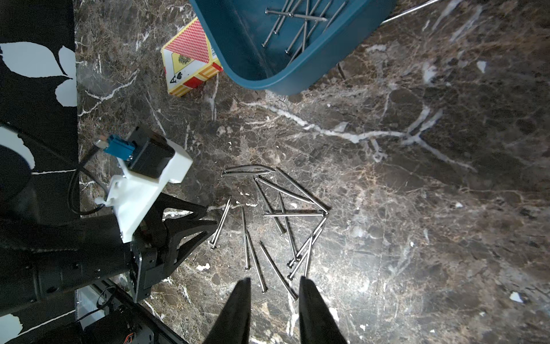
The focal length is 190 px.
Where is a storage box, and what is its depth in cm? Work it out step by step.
Location: (190, 59)
Endpoints: (173, 37), (198, 85)
Apparent span = √((198 − 173)² + (85 − 37)²) = 54 px
Physical span ≈ 7.2 cm
Depth = focal length × physical span / apparent span = 190 × 7.2 / 54 = 25.3 cm
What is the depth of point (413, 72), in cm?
15.9
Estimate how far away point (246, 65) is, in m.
0.20
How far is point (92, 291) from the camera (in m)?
0.50
